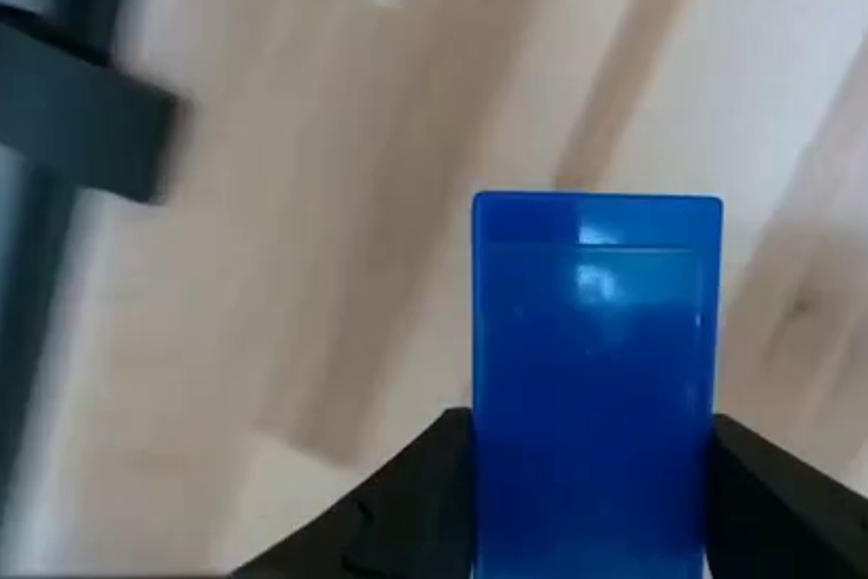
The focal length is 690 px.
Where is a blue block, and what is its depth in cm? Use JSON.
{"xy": [595, 264], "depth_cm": 9.2}
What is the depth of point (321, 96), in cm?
14.4
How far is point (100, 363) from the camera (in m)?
0.168
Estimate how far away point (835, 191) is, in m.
0.134
